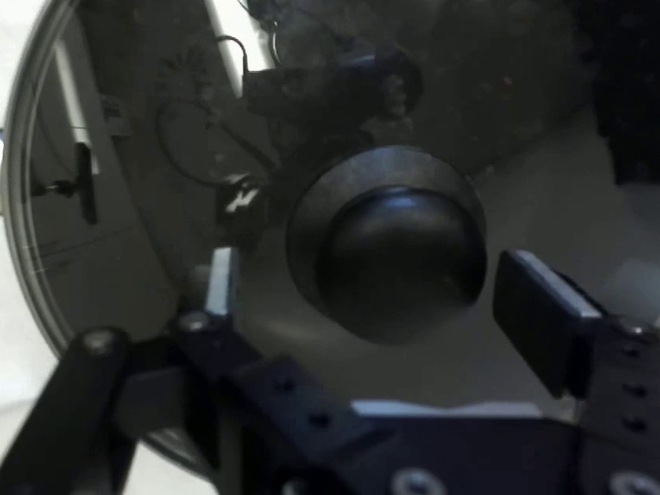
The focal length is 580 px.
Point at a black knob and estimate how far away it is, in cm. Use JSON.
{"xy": [399, 272], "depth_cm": 14.7}
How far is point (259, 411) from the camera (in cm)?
8.8
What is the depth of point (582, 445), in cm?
8.3
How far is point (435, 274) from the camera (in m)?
0.15
